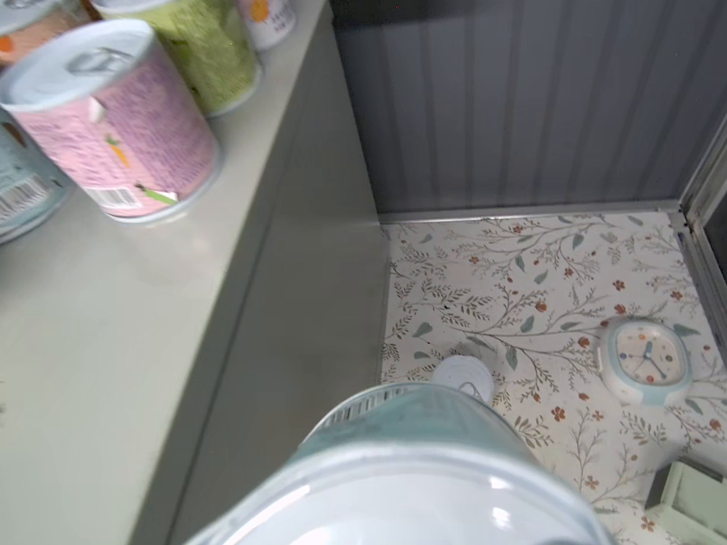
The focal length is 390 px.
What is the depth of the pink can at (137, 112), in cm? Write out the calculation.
Physical size ≈ 7.1 cm
Edges: (54, 162), (185, 85)
Apparent size = sqrt((185 - 54)^2 + (162 - 85)^2) = 152 px
Depth = focal length * physical size / apparent size = 390 * 7.1 / 152 = 18.2 cm
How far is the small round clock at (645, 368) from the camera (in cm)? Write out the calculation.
Physical size ≈ 10.5 cm
Edges: (645, 319), (645, 404)
Apparent size = 404 - 319 = 85 px
Depth = focal length * physical size / apparent size = 390 * 10.5 / 85 = 48.2 cm
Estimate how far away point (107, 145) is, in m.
0.182
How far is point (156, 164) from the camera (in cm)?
19.9
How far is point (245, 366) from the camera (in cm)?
20.1
